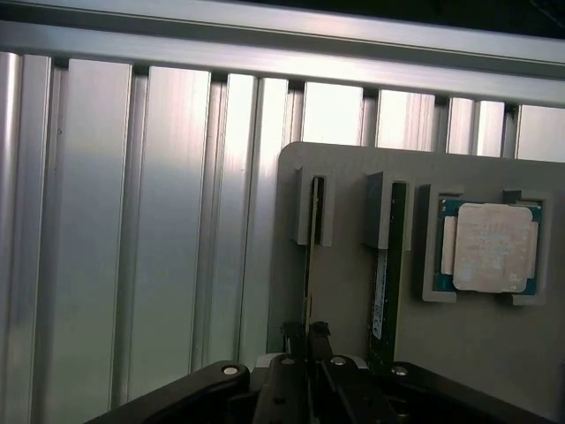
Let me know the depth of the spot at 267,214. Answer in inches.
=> 7 in
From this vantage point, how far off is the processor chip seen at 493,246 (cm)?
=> 17 cm
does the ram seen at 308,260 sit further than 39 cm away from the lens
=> no
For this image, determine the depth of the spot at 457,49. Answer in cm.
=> 19 cm
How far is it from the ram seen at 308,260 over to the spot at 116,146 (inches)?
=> 4 in
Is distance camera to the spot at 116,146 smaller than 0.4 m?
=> yes
